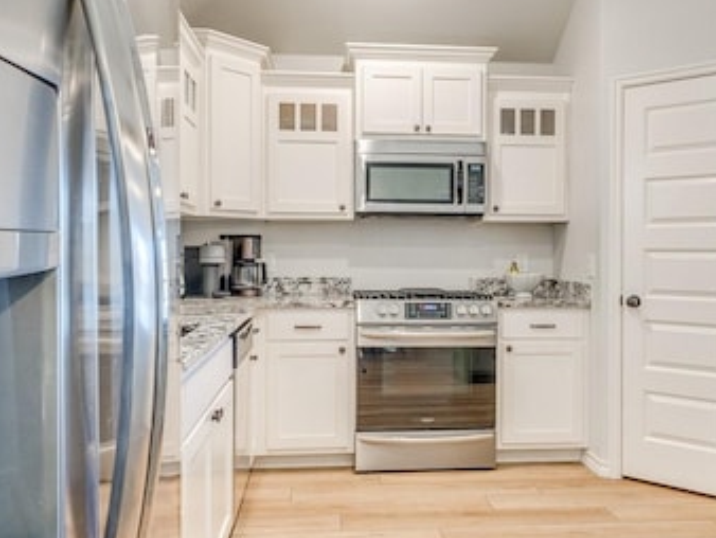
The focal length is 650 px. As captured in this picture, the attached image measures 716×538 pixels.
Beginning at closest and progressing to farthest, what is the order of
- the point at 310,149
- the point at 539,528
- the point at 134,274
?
the point at 134,274, the point at 539,528, the point at 310,149

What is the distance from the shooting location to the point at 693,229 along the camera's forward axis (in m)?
3.07

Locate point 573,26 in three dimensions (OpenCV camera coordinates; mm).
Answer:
(1307, -1470, 3815)

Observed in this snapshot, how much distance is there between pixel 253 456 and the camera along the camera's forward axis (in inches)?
138

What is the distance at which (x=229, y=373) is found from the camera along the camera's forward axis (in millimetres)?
2458

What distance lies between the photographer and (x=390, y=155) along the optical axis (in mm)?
3764

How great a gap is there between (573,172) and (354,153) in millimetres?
1310

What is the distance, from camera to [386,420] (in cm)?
348

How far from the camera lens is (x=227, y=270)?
4045 millimetres

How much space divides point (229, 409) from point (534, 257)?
2425mm

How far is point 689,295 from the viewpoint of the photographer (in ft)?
10.2

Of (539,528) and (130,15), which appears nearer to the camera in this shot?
(130,15)

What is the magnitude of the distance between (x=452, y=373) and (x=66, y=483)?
2.99 meters

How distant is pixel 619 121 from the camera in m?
3.28

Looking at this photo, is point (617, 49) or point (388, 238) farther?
point (388, 238)

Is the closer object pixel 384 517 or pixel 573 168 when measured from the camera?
pixel 384 517

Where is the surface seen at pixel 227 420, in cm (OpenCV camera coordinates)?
(-47, 55, 245)

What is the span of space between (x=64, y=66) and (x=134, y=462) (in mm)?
358

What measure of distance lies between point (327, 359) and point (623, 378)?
1565 millimetres

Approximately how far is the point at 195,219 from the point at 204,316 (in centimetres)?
134

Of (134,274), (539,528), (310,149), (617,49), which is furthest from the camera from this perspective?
(310,149)

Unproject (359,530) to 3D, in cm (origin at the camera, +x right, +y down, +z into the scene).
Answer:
(1, 111, 280)

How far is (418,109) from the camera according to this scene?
3.78 m
